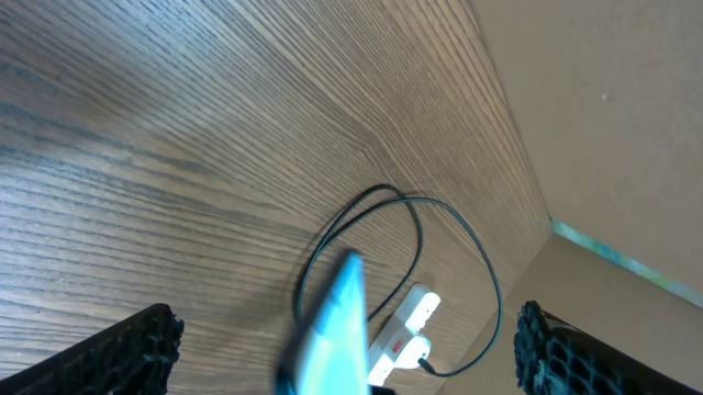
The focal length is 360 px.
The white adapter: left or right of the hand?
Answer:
Right.
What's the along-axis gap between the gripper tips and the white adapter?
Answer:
Roughly 27 centimeters.
